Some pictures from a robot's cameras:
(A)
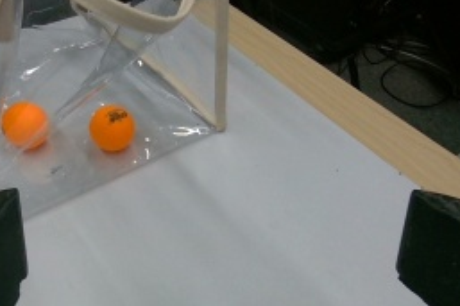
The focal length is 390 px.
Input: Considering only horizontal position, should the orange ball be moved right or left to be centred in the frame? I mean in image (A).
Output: right
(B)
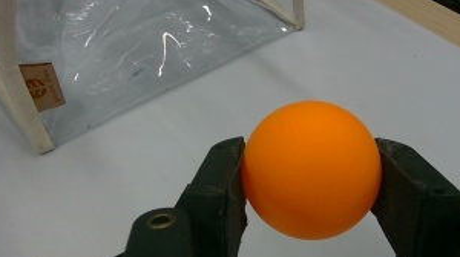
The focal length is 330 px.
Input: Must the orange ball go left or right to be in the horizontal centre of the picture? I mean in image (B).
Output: left
